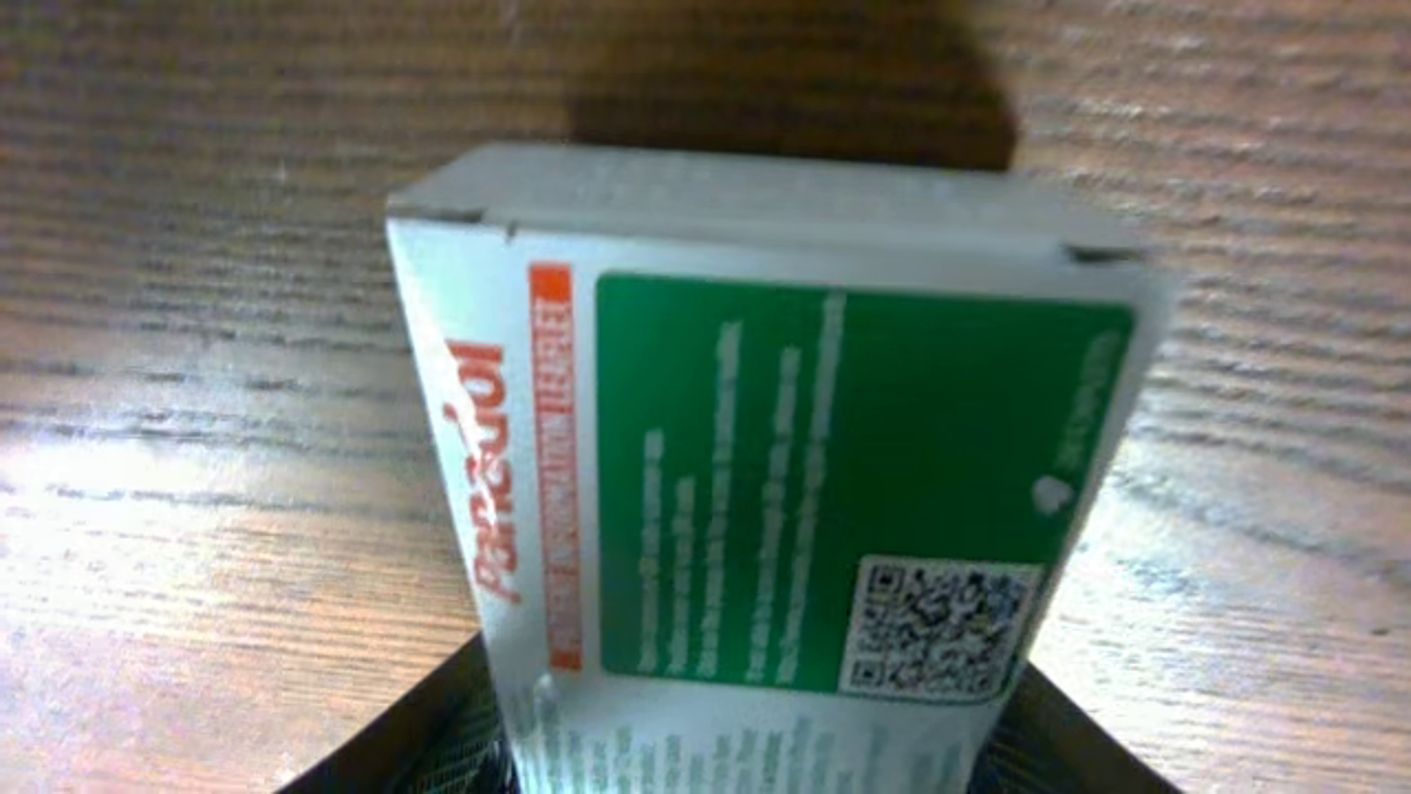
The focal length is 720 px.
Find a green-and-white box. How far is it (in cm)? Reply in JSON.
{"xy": [781, 365], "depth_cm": 4.7}
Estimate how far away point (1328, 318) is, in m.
0.070
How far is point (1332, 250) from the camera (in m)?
0.067
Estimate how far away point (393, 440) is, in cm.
9.0
